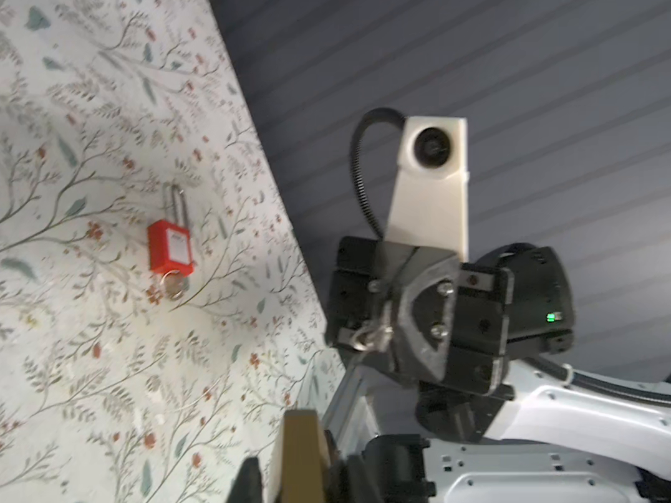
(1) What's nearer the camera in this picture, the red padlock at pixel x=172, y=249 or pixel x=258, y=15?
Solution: The red padlock at pixel x=172, y=249.
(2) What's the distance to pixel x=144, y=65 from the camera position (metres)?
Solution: About 0.468 m.
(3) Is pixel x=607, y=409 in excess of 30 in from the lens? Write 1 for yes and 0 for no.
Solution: 0
